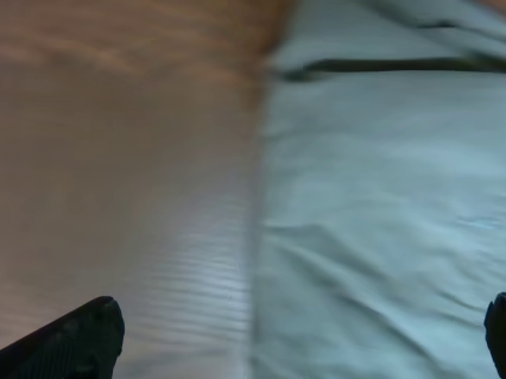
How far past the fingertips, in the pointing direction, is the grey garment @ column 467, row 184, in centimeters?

around 16.0 centimeters

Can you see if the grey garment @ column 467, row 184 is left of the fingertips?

nope

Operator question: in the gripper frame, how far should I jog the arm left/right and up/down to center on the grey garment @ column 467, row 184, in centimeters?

right 10.9 centimeters, down 4.5 centimeters

